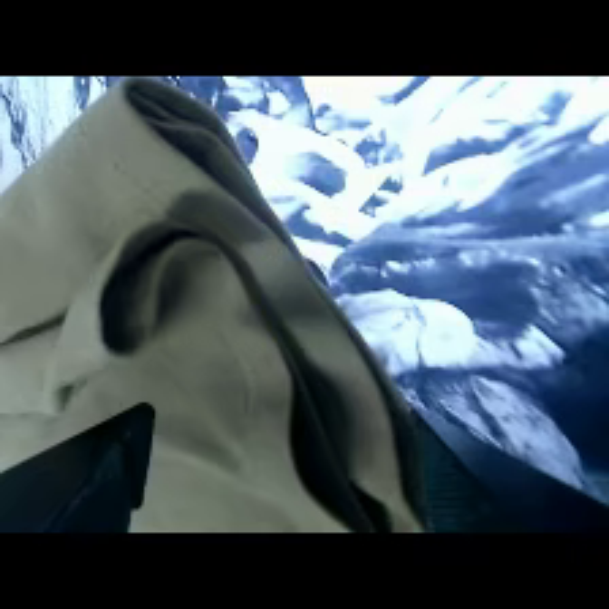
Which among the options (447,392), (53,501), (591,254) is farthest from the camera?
(447,392)

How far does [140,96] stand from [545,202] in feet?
0.373

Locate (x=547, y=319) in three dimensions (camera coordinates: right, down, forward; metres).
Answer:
(0.069, -0.005, 0.153)

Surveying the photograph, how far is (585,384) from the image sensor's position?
0.156 m

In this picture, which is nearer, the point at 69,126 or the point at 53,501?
the point at 53,501

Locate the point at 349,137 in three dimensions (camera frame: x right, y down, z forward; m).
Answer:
(0.021, -0.051, 0.159)

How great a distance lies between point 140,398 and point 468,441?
0.346 ft

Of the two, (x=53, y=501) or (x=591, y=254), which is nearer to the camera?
(x=53, y=501)

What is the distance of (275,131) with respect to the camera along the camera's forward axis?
0.170 metres

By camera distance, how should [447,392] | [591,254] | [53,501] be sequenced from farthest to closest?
1. [447,392]
2. [591,254]
3. [53,501]

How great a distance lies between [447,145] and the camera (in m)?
0.147

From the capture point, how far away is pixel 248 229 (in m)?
0.180

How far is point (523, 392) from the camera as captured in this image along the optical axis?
16.6 cm

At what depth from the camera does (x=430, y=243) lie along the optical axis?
161 millimetres

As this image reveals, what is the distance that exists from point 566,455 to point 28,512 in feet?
0.447

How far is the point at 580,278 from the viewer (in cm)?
14.4

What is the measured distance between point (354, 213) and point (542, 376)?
6.5cm

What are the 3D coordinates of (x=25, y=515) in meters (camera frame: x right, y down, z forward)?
(-0.039, 0.029, 0.103)

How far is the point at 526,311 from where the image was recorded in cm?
15.5

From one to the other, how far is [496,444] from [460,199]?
7.3cm

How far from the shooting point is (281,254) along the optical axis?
0.182 m

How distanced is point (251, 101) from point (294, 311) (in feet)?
0.195
